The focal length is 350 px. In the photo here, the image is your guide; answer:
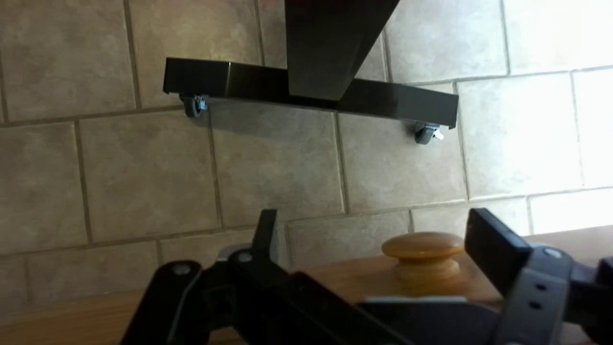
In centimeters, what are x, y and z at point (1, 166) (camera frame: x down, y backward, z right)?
(-2.1, -86.7, -75.6)

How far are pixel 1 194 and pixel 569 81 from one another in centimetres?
142.7

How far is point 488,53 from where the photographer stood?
2.828ft

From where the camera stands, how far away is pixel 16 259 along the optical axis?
85.8 cm

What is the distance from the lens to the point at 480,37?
2.829ft

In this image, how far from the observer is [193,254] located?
84.3 cm

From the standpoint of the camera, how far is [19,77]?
871mm

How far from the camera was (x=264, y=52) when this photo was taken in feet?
2.89

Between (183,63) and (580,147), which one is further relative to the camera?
(580,147)

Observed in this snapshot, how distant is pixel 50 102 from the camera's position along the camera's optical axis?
34.35 inches

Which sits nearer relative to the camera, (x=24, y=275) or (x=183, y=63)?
(x=183, y=63)

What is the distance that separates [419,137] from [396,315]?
760 mm

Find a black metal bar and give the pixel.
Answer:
(258, 82)

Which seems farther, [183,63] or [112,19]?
[112,19]

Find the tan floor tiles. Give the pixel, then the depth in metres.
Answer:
[153, 177], 0.859 metres

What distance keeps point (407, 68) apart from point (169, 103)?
59.0cm

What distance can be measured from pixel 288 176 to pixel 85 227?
20.27 inches

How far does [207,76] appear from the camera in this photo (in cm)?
73.0

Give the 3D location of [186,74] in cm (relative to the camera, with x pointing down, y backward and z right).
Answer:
(-21.3, -74.2, -25.7)
